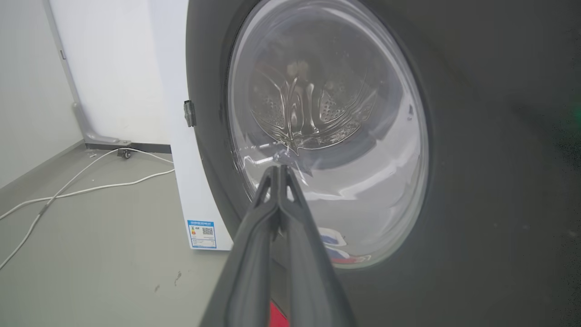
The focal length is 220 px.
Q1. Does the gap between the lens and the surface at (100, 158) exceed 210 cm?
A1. no

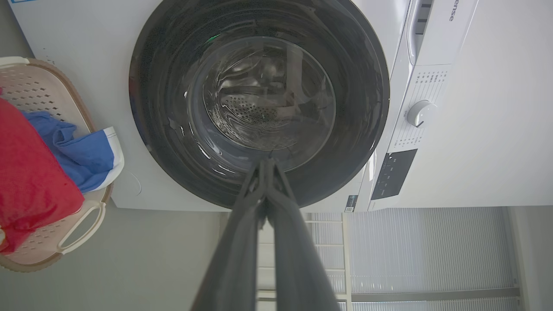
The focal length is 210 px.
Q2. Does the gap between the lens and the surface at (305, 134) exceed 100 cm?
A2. no

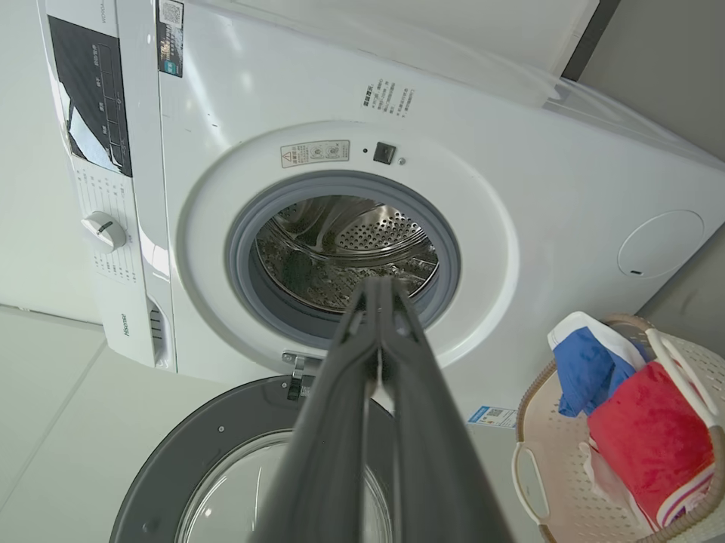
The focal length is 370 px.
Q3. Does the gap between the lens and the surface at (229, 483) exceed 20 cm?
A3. yes

